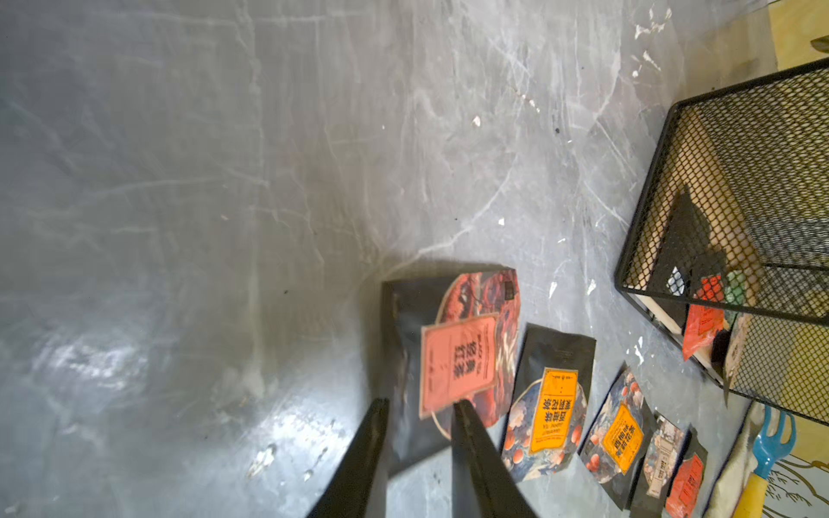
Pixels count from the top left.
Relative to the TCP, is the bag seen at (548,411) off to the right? yes
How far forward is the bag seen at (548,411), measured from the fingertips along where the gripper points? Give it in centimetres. 6.0 cm
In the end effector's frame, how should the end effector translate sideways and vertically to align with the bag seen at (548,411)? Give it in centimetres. right 8.5 cm, down 8.2 cm
